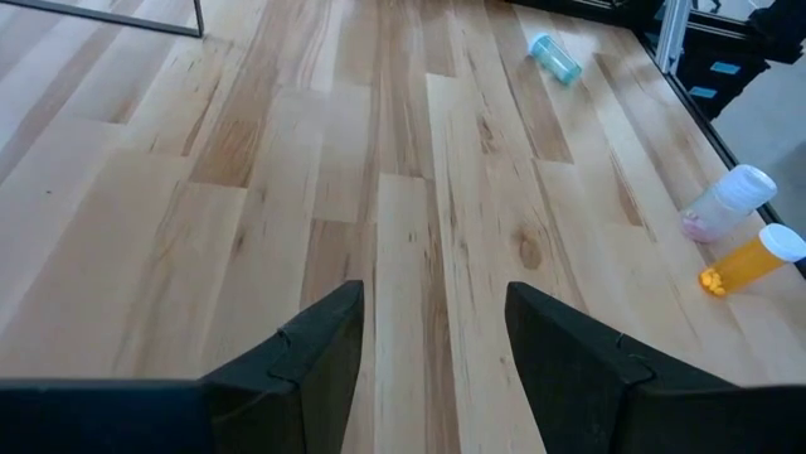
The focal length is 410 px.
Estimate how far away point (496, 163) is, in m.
0.34
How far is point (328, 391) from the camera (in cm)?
6.9
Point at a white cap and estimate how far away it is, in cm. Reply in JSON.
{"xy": [746, 188], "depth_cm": 29.7}
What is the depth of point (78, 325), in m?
0.20
